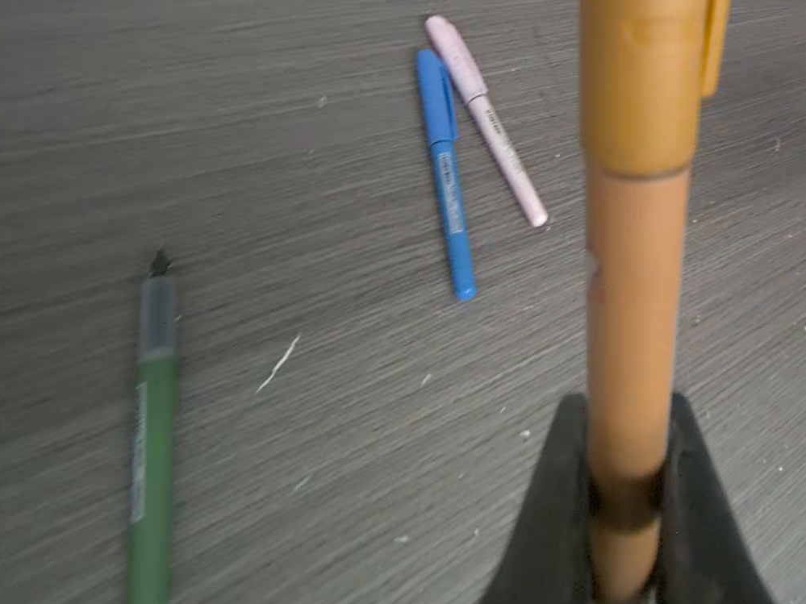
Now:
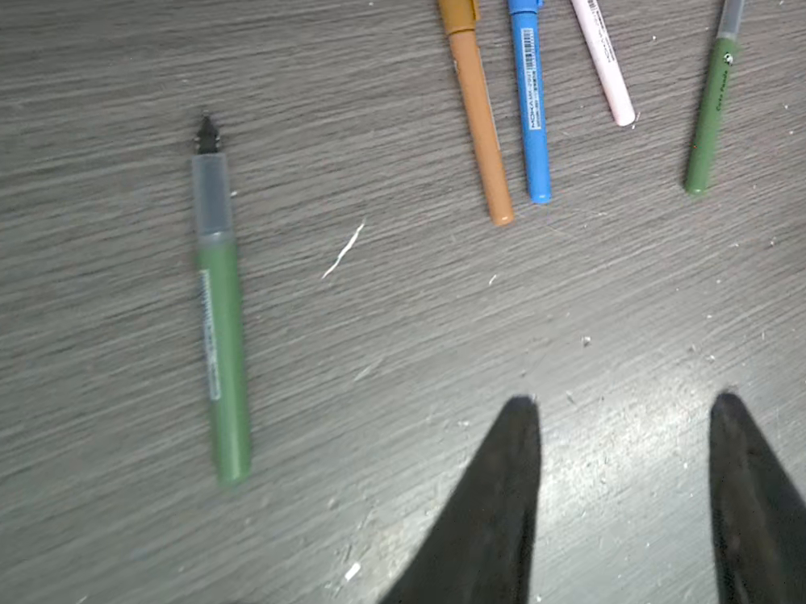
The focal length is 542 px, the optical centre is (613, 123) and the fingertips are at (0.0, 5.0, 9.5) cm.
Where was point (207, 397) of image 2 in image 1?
[128, 526]
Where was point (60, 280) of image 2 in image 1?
out of view
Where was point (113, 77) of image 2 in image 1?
[80, 227]
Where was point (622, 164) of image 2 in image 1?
[542, 261]
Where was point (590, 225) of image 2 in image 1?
[517, 319]
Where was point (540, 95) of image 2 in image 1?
[460, 206]
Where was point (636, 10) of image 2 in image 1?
[540, 136]
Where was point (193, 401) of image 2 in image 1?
[112, 535]
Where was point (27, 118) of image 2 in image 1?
[0, 267]
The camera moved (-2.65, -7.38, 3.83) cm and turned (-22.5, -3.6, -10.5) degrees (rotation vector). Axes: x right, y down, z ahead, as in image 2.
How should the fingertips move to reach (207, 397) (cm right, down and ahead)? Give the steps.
In image 1: (128, 526)
Lens distortion: small
Without the rotation = (128, 526) rotated by (22.5, 3.6, 10.5) degrees = (215, 180)
Shift in y = 180 - 397 = -217 px
Pixels from centre = 180 - 123 = 57 px
Depth = (focal length * move down - pixels from centre * move ahead) / shift = (542 * (-7.38) - 57 * 3.83) / (-217) = (-3999.96 - 218.31) / (-217) = -4218.27 / (-217) = 19.4 cm
Right of the camera ≈ -14.6 cm
Down from the camera ≈ 9.2 cm
From the fingertips = (right, down, depth) - fingertips = (-14.6, 9.2, 19.4) - (0.0, 5.0, 9.5) = (-14.6, 4.2, 9.9) cm
Between the fingers? no
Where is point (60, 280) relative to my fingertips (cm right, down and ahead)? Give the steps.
In image 1: out of view, so can't triangulate
Estimated depth ≈ 18.0 cm
Right of the camera ≈ -18.5 cm
Down from the camera ≈ 4.9 cm
From the fingertips = (right, down, depth) - fingertips = (-18.5, 4.9, 18.0) - (0.0, 5.0, 9.5) = (-18.5, -0.1, 8.5) cm
Between the fingers? no
